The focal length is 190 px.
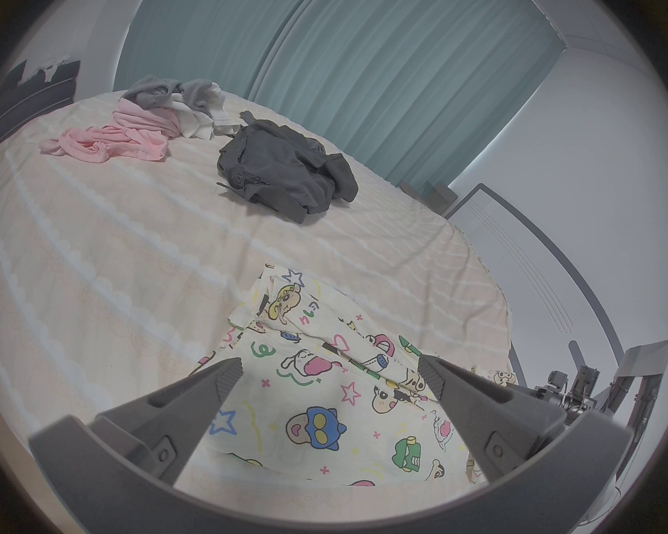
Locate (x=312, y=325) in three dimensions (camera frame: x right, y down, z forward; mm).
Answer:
(-23, 62, 194)

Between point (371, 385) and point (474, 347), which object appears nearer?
point (371, 385)

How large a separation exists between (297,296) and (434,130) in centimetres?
169.6

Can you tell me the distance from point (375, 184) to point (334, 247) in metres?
0.72

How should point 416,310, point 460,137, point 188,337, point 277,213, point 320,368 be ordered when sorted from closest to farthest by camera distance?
point 188,337, point 320,368, point 277,213, point 416,310, point 460,137

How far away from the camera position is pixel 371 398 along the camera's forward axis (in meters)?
0.18

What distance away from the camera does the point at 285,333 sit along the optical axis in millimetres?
175

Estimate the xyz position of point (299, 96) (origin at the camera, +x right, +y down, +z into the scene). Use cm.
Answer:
(-23.6, -120.8, 103.4)

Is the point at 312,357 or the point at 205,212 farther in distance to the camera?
the point at 205,212

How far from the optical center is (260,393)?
0.13m

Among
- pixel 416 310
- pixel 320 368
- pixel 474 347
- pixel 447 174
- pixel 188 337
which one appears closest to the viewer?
pixel 188 337

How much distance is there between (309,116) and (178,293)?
1499 mm

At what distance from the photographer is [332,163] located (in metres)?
0.36

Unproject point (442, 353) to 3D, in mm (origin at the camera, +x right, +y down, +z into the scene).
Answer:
(212, 169, 318)

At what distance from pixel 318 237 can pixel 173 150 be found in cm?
34.2

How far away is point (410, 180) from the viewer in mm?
1507

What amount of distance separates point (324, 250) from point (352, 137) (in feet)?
4.40

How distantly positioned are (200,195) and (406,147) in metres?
1.55

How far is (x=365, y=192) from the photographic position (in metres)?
0.69

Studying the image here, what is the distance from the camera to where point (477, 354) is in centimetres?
39.2

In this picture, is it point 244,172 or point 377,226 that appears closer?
point 244,172

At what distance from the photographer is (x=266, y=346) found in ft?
0.52

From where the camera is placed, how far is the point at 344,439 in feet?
0.45
